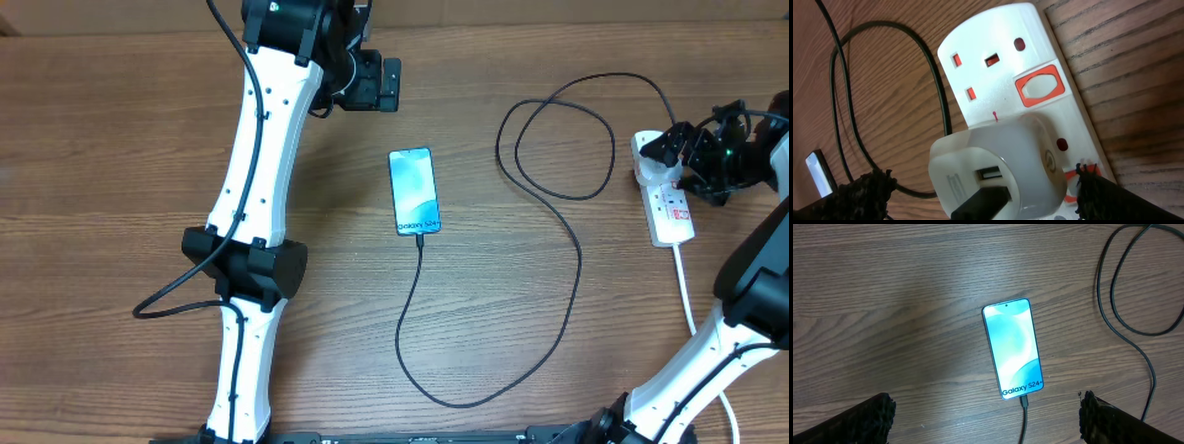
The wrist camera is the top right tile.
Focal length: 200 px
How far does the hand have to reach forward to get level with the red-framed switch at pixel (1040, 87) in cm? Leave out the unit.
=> 2.4
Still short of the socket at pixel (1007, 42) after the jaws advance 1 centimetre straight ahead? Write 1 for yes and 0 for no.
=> 1
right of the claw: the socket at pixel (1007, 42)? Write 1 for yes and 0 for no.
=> 1
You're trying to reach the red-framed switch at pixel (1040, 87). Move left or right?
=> right
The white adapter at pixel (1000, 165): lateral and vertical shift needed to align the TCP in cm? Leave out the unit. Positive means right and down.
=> [0.6, -1.8]
